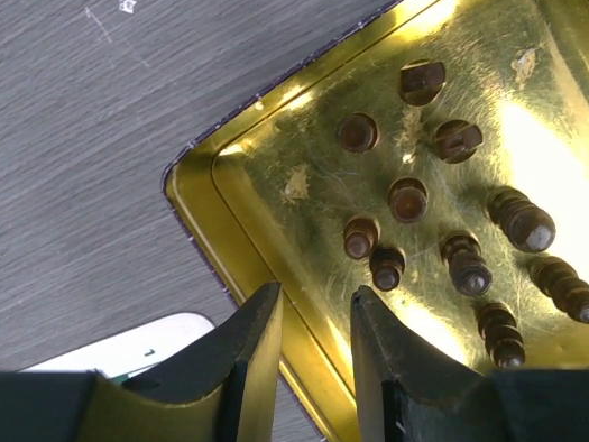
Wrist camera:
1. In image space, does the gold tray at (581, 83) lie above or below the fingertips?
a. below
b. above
b
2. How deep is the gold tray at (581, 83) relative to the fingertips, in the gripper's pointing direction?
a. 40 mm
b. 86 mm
b
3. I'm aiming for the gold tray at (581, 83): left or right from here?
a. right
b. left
a
